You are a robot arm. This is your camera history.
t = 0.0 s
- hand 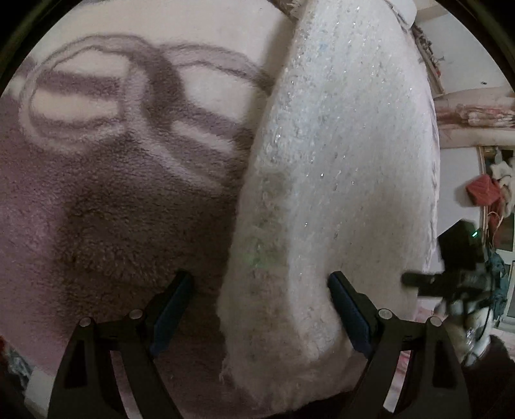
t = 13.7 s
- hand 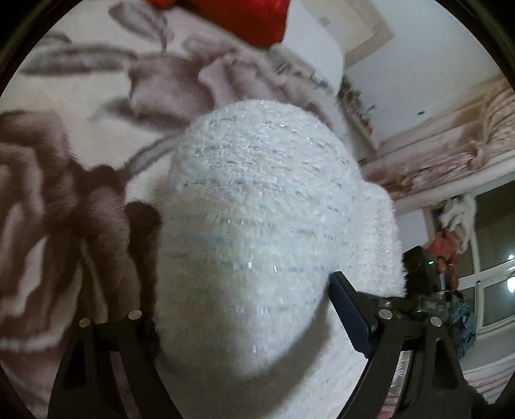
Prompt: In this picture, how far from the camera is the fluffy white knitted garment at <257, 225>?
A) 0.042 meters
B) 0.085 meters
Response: B) 0.085 meters

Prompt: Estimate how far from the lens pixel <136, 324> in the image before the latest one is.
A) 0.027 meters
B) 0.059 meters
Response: B) 0.059 meters

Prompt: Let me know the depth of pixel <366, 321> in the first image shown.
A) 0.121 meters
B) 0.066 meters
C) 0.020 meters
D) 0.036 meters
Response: B) 0.066 meters

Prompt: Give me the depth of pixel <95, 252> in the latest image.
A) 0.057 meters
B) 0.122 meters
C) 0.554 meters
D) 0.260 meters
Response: B) 0.122 meters

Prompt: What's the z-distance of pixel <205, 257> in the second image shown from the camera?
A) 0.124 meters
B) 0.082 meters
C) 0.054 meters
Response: B) 0.082 meters

